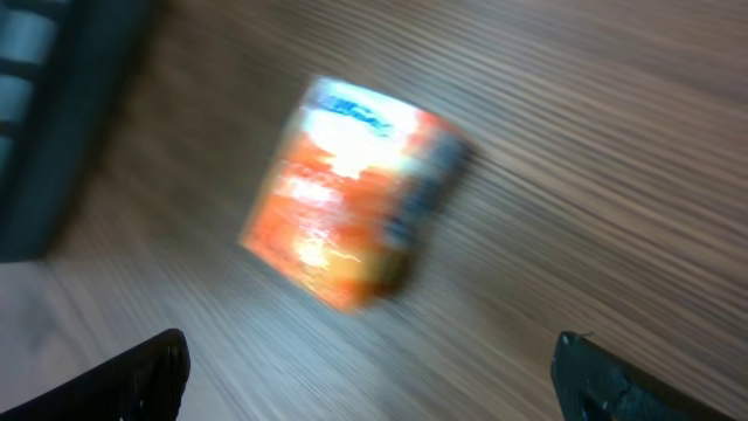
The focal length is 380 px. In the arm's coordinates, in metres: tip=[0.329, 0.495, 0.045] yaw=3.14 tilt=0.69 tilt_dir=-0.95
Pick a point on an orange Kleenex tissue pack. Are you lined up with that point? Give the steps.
Orange Kleenex tissue pack: pixel (369, 157)
Going straight down, the gripper lands at: (429, 318)
Error right in the image ≈ -0.009 m
Error up in the image ≈ 0.054 m
Image right, in the arm's axes = (cos(yaw), sin(yaw)) = (cos(3.14), sin(3.14)) = (-1.000, 0.002)
Image up, in the arm's axes = (-sin(yaw), cos(yaw)) = (-0.002, -1.000)
Move = error right × image right + error up × image up = -0.009 × (-1.000, 0.002) + 0.054 × (-0.002, -1.000) = (0.009, -0.054) m
Goal = tip + move = (0.329, 0.495) + (0.009, -0.054) = (0.338, 0.441) m
Distance to move = √(0.009² + (-0.054)²) = 0.055 m
Lined up (within 0.02 m)? 0.055 ≥ 0.02, so no
